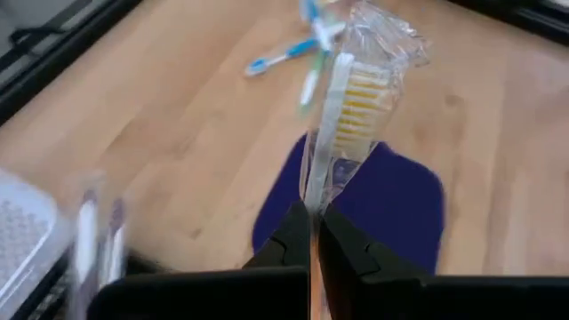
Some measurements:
Answer this for the image: point (233,178) closer to the camera than point (94,202)? Answer: Nope.
How far into the scene is point (537,56), counting from the camera? [mm] Answer: 459
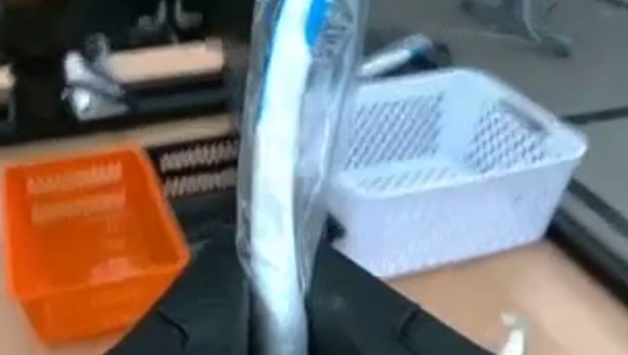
Answer this for the image: point (115,246) closer to the camera than point (527,23)? Answer: Yep.
How far into the scene is point (278,200), counting from the camera? [mm] Answer: 93
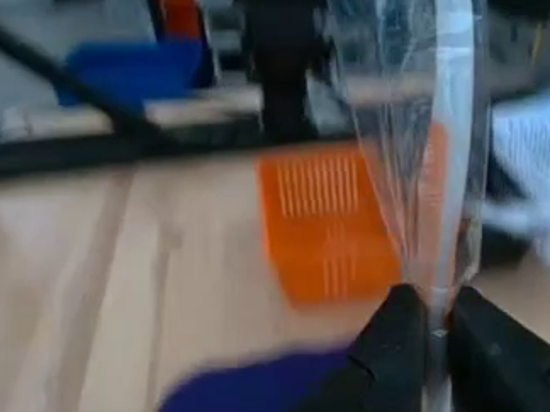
Answer this for the image: point (184,216) closer to the camera than point (471,36)? Answer: Nope.
How far into the scene is point (92,31), counting from the camera? [mm] Answer: 3696
